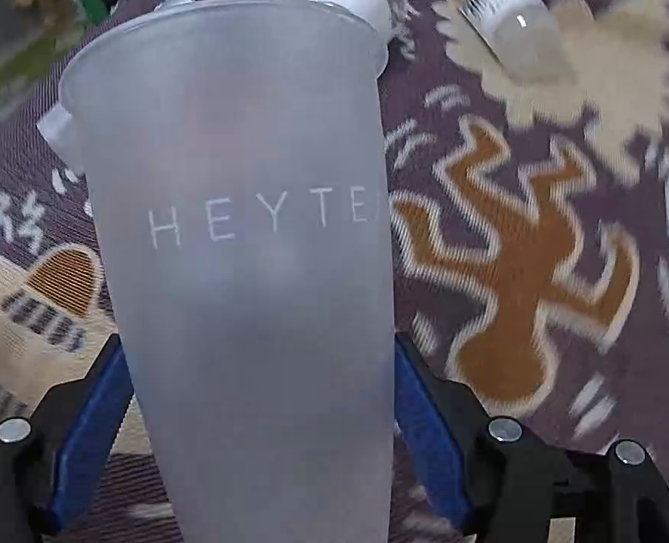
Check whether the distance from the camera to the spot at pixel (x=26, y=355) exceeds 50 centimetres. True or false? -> False
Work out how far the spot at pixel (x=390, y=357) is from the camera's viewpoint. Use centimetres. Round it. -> About 11 centimetres
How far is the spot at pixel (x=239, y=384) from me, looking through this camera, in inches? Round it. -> About 4 inches
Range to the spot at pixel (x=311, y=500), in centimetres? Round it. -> About 10 centimetres
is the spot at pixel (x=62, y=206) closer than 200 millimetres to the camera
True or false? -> False
